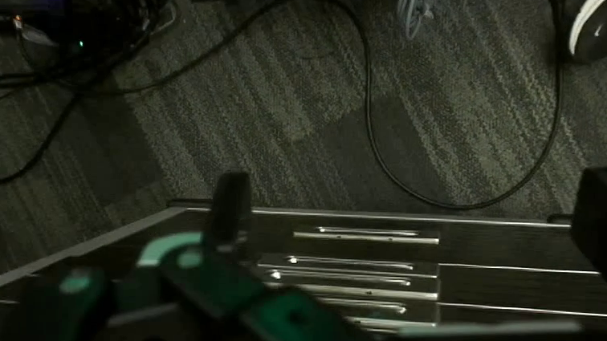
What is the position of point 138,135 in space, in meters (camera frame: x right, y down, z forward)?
(-0.369, -0.079, 1.339)

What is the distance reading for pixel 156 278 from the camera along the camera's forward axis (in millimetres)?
116

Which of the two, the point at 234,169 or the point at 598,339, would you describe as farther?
the point at 234,169

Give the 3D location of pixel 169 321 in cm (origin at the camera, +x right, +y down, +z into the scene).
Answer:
(-2.5, 2.9, 11.4)

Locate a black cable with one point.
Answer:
[368, 95]

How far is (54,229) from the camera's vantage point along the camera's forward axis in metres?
1.439

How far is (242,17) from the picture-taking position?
1.255 meters

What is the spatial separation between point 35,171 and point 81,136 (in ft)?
0.506

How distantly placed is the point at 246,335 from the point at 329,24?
1.160 metres

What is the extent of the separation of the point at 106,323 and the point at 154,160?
127.0cm

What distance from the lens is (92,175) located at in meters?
1.385

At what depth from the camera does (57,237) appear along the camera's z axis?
1.438 m

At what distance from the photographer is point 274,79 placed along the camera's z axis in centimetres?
124.5

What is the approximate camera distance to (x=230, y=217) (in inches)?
5.27

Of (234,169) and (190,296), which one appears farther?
(234,169)

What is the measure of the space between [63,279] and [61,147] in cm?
139.0

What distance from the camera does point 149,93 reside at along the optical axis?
1.324 metres
